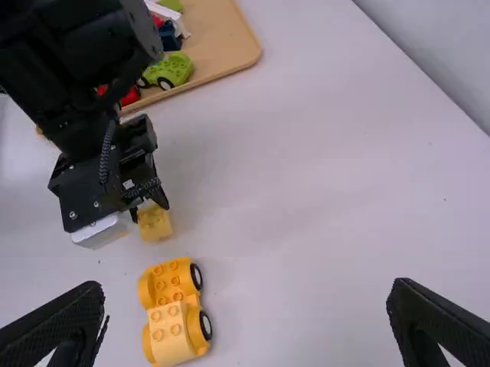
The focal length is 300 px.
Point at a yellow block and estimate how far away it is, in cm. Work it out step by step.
Position in the image: (155, 222)
Edge pixels: (151, 205), (158, 241)
Size in pixels = sqrt((158 - 151)**2 + (241 - 205)**2) = 37 px
Actual size ~ 4.2 cm
Depth = focal length * actual size / size in pixels = 300 * 4.2 / 37 = 34.1 cm
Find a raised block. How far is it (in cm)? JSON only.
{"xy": [171, 333], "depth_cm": 25.8}
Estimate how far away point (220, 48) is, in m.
0.496
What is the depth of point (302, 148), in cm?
37.7
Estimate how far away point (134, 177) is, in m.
0.276
